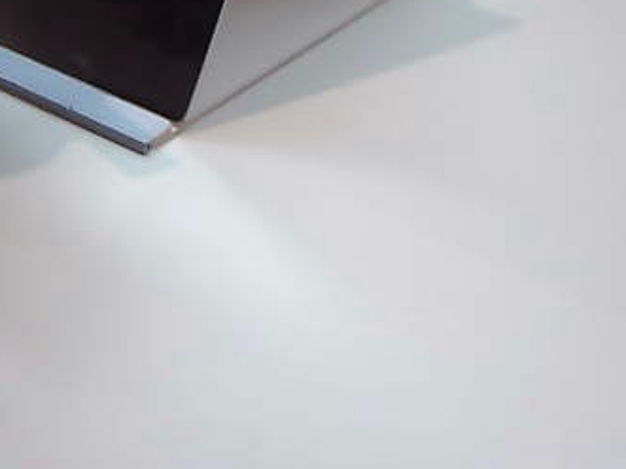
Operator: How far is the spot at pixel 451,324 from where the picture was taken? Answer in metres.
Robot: 0.282
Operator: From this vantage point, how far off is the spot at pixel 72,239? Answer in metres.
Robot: 0.321
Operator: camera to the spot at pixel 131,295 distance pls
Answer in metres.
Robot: 0.297
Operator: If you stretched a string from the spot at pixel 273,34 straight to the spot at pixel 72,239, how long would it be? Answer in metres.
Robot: 0.171
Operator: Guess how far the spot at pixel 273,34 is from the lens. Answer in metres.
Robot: 0.439
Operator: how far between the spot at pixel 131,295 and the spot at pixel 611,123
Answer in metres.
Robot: 0.216
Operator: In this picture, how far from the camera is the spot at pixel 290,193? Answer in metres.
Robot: 0.337
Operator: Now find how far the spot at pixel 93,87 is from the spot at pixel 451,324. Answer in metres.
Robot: 0.211
